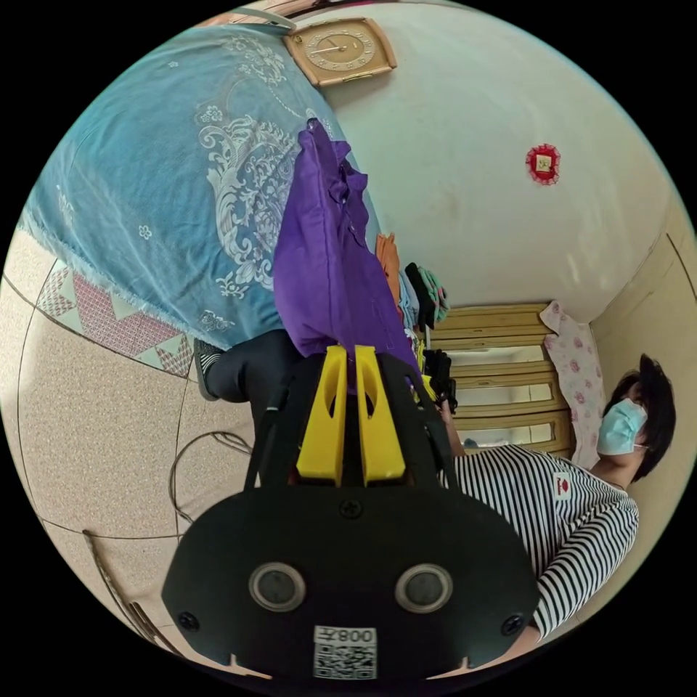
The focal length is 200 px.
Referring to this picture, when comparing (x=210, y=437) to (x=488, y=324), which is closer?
(x=210, y=437)

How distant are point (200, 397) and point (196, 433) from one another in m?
0.146

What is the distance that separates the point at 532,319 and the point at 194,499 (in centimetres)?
282.5

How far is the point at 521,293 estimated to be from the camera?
5.124ft

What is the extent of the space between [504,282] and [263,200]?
2014 mm

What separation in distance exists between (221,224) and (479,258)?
173.0 cm

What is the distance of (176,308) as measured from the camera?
1.043 ft

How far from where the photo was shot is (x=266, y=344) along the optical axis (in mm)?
391

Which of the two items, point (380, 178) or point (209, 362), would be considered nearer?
point (209, 362)

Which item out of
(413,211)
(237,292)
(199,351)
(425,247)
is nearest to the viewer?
(237,292)

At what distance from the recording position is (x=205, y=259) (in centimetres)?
22.0

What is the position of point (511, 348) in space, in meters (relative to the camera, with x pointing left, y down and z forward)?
(-1.545, -0.040, 1.594)

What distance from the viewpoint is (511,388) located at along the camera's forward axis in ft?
4.938

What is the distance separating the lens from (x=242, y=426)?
84.1 centimetres

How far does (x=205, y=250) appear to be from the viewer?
0.210 metres

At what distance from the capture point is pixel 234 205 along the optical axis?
221mm

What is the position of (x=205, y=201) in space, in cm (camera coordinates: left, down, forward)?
(18.7, -19.3, 17.5)

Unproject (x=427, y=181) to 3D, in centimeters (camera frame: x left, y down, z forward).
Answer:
(-43.2, -96.1, 85.7)

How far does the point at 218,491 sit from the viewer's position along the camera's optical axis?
65.7cm

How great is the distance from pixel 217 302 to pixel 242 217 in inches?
5.98

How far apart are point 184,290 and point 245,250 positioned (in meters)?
0.130

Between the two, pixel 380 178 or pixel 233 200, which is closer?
pixel 233 200

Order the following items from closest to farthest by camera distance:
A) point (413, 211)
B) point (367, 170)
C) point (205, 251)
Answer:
point (205, 251) < point (367, 170) < point (413, 211)
